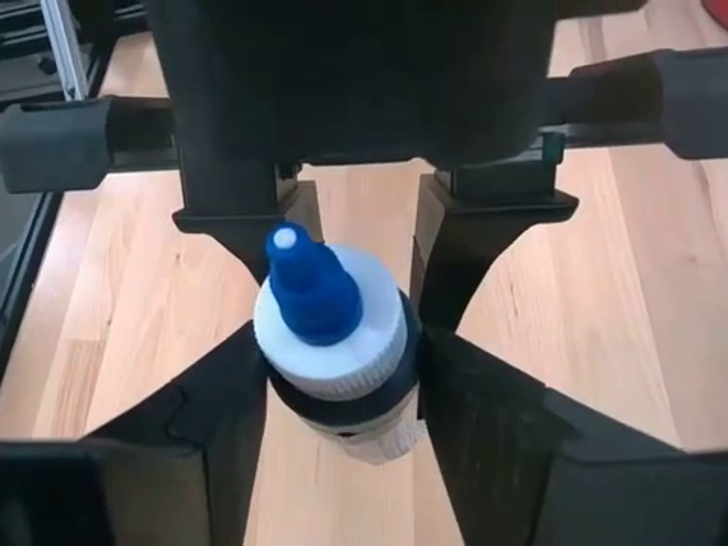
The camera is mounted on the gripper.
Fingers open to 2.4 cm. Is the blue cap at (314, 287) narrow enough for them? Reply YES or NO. YES
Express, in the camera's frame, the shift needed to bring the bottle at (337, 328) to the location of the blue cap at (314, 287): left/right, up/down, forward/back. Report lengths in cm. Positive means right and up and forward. -0.4, 0.7, -0.5
